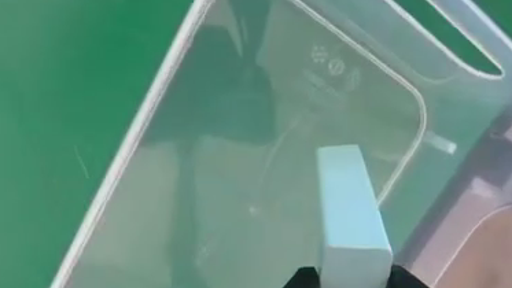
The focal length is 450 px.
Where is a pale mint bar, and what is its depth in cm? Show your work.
Location: (352, 226)
Opposite edges: (323, 248), (390, 246)
Apparent size = √((390 - 323)² + (248 - 246)²) = 67 px
True size ≈ 1.4 cm
Depth = focal length · true size / apparent size = 450 · 1.4 / 67 = 9.4 cm
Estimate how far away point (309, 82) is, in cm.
19.5
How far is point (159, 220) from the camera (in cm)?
19.8
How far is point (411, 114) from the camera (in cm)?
22.0
